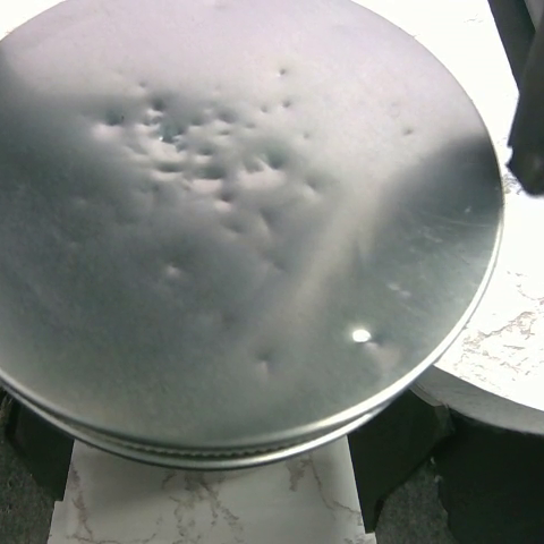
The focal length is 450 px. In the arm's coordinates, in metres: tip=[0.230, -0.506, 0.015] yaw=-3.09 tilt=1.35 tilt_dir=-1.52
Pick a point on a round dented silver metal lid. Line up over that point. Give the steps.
Round dented silver metal lid: pixel (209, 218)
Where the gripper would land: (214, 329)
Offset right in the image ≈ 0.002 m
Offset up in the image ≈ -0.017 m (measured parallel to the ground, though from here the point appears above the landing spot)
Image right, in the arm's axes = (cos(yaw), sin(yaw)) = (cos(-3.09), sin(-3.09)) = (-0.999, -0.052)
Image up, in the arm's axes = (-sin(yaw), cos(yaw)) = (0.052, -0.999)
Move = offset right × image right + offset up × image up = 0.002 × (-0.999, -0.052) + (-0.017) × (0.052, -0.999) = (-0.003, 0.017) m
Goal = tip + move = (0.230, -0.506) + (-0.003, 0.017) = (0.227, -0.489) m
Distance to move = √((-0.003)² + 0.017²) = 0.017 m
Already lined up (within 0.02 m)? 0.017 < 0.02, so yes
